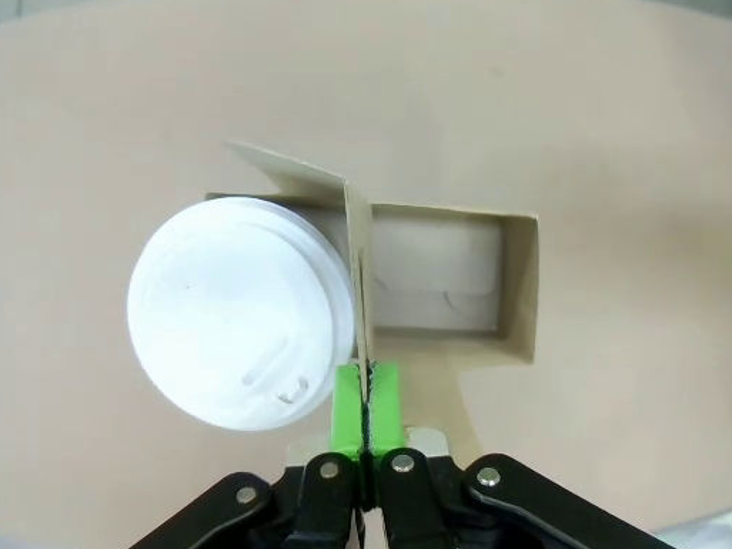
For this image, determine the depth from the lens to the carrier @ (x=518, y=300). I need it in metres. 0.431 metres
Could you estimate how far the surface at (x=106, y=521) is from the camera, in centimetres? 45.0 centimetres
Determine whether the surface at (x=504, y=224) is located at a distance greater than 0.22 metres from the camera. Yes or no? yes
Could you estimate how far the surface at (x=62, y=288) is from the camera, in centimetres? 45.3 centimetres
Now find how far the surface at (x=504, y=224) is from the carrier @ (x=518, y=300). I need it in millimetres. 76 millimetres
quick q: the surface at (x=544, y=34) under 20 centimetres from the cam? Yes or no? no
